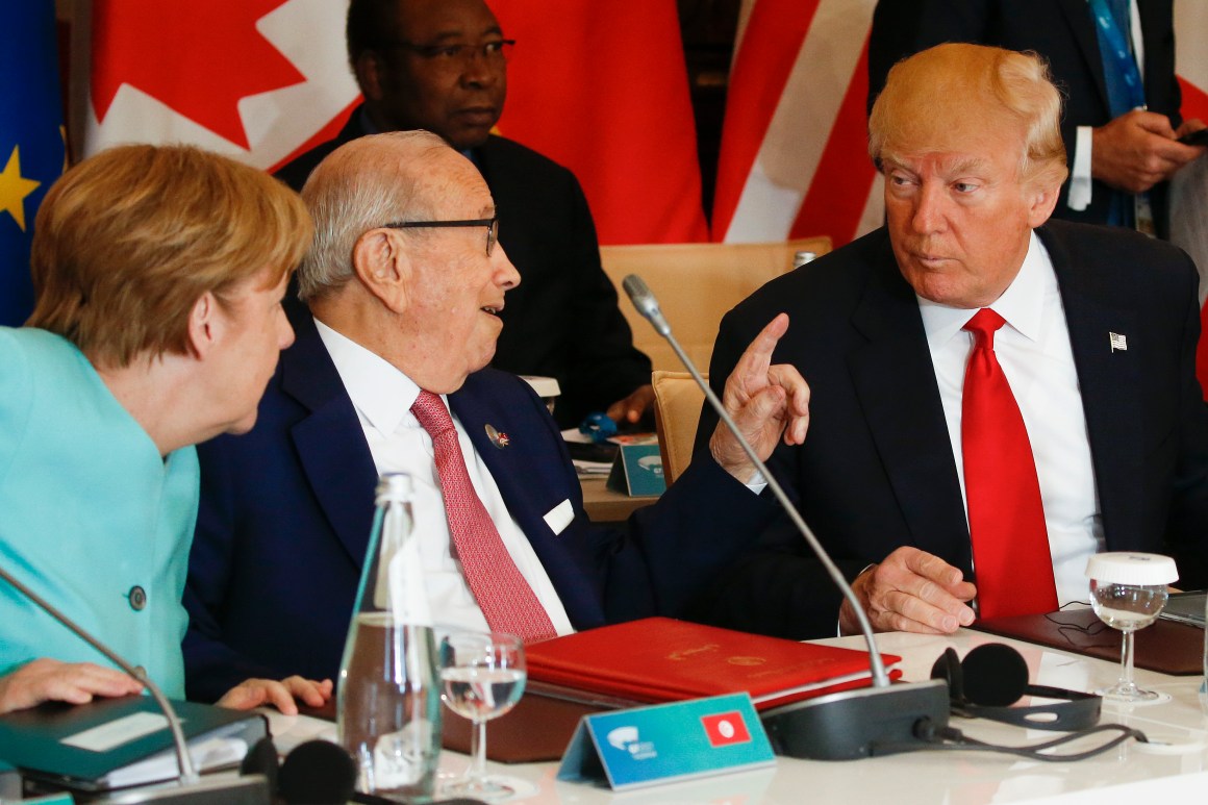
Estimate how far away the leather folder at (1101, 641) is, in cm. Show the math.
Opposite edges: (974, 624), (1201, 669)
Actual size ≈ 23.5 cm
Apparent size = √((1201 - 974)² + (669 - 624)²) = 231 px
Focal length ≈ 4740 px
Depth = focal length × actual size / apparent size = 4740 × 23.5 / 231 = 482.2 cm
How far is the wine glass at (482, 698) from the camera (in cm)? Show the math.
Opposite edges: (485, 632), (493, 801)
Actual size ≈ 15.2 cm
Apparent size = √((493 - 485)² + (801 - 632)²) = 169 px
Depth = focal length × actual size / apparent size = 4740 × 15.2 / 169 = 426.3 cm
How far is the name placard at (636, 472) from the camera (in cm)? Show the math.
Opposite edges: (636, 441), (636, 497)
Actual size ≈ 7.1 cm
Apparent size = 497 - 441 = 56 px
Depth = focal length × actual size / apparent size = 4740 × 7.1 / 56 = 601.0 cm
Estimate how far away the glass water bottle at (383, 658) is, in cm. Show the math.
Opposite edges: (389, 474), (389, 797)
Actual size ≈ 28.6 cm
Apparent size = 797 - 474 = 323 px
Depth = focal length × actual size / apparent size = 4740 × 28.6 / 323 = 419.7 cm
